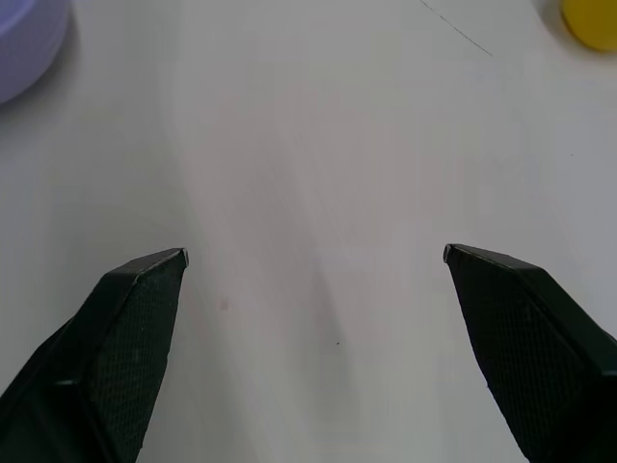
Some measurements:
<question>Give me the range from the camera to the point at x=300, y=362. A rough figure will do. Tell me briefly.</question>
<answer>The depth of the point at x=300, y=362 is 18 cm.</answer>
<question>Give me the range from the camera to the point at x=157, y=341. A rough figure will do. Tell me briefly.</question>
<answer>The depth of the point at x=157, y=341 is 8 cm.</answer>
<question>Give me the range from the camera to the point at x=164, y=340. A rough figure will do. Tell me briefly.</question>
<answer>The depth of the point at x=164, y=340 is 8 cm.</answer>
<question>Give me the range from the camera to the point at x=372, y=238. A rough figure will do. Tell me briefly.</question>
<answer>The depth of the point at x=372, y=238 is 20 cm.</answer>
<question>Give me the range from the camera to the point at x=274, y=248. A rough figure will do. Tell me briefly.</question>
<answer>The depth of the point at x=274, y=248 is 19 cm.</answer>
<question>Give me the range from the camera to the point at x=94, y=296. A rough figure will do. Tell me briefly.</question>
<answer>The depth of the point at x=94, y=296 is 7 cm.</answer>
